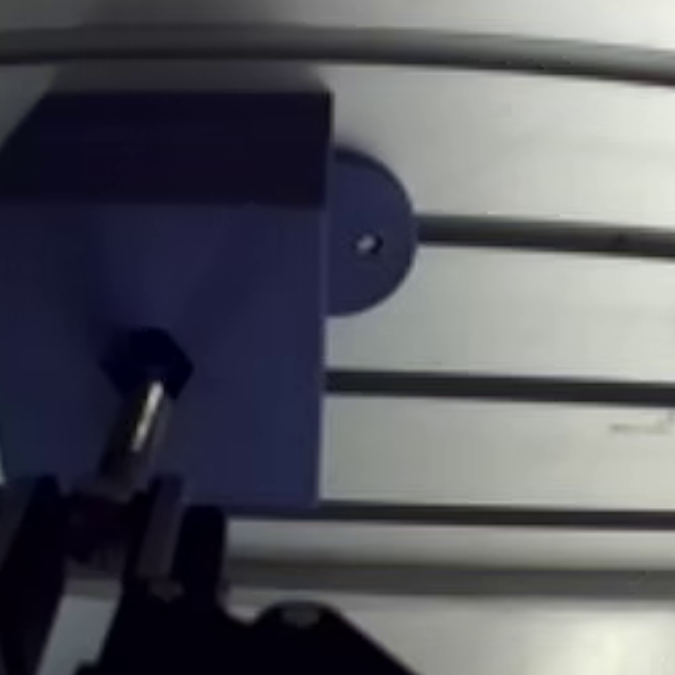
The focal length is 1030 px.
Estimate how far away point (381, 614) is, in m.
0.34
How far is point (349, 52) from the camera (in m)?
0.24
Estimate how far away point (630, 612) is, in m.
0.34
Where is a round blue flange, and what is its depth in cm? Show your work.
Pixel: (368, 202)
Endpoints: (372, 159), (372, 304)
Apparent span = 304 - 159 = 145 px
Actual span: about 3.8 cm
Distance from the camera = focal length * actual span / apparent span = 1030 * 3.8 / 145 = 27.0 cm
